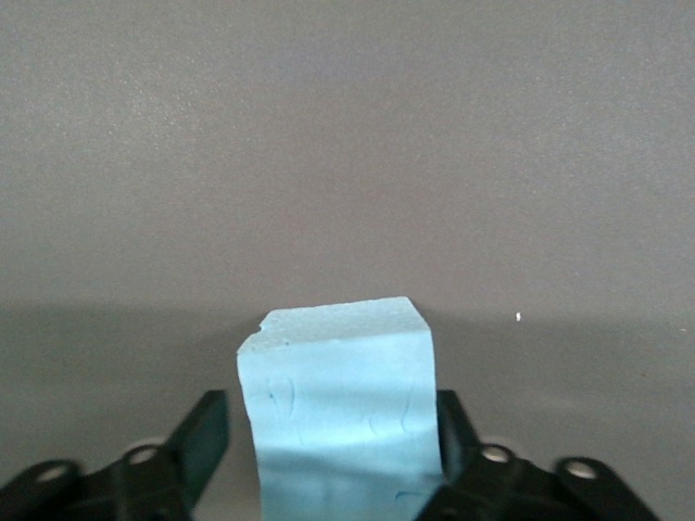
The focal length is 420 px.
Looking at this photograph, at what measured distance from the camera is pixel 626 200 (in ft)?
0.573

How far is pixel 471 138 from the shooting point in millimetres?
171

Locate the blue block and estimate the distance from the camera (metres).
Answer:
[339,407], 0.129 metres

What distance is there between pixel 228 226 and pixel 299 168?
0.037 meters

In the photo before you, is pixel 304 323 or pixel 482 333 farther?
pixel 482 333

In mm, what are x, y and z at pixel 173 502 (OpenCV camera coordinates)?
(-37, 50, 87)

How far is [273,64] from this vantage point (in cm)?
16.7

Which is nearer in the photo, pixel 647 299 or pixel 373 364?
pixel 373 364

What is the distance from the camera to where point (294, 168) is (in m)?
0.171

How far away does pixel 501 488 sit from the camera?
0.314 feet

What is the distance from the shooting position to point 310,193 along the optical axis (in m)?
0.172

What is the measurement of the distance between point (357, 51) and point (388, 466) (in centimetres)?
15.3

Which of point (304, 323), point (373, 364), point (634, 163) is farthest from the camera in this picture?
point (634, 163)

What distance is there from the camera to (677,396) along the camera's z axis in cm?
18.2

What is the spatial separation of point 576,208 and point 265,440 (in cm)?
15.0

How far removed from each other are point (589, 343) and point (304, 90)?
16.0cm

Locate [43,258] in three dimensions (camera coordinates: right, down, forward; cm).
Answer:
(-12.7, -0.1, 17.2)

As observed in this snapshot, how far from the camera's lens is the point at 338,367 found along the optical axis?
129 millimetres
